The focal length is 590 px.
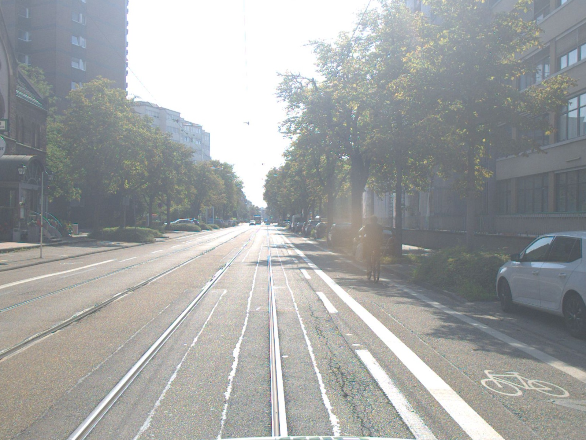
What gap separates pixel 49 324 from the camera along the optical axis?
8509 millimetres

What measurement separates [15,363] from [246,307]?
4685 millimetres

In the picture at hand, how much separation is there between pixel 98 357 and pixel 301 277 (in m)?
9.83

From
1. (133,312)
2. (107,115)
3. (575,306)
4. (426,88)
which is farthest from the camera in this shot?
(107,115)

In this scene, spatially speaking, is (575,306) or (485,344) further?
(575,306)

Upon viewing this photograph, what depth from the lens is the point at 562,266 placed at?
29.7 feet

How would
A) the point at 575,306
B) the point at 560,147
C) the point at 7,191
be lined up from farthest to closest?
the point at 560,147
the point at 7,191
the point at 575,306

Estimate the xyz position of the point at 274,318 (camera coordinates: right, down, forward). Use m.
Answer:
(-0.29, 1.50, 9.52)

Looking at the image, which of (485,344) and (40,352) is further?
(485,344)

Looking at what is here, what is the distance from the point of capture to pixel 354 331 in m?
8.18

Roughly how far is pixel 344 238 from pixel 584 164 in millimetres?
14579

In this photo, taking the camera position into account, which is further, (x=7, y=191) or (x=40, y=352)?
(x=7, y=191)

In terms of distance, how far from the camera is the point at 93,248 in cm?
3140

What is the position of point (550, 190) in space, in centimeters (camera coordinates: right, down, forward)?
(1653, -178, 3806)

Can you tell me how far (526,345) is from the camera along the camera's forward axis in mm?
7763

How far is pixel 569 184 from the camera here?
36.3 meters

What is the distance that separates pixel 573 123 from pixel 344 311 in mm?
31470

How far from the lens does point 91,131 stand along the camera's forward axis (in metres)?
41.3

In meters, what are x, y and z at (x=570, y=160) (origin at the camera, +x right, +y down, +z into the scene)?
(16.55, -3.39, 35.35)

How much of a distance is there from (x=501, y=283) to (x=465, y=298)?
136 cm

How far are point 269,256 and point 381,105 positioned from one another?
8.49 m

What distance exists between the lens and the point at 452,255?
1494cm

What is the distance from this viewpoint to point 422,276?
16036 millimetres
